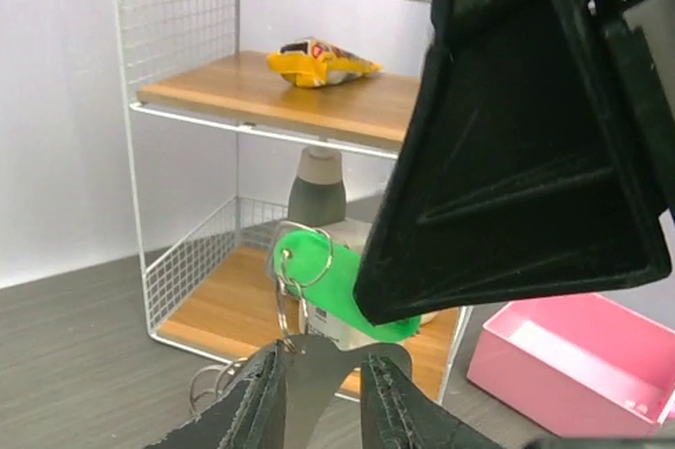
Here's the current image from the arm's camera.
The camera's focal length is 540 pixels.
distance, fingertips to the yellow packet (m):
0.364
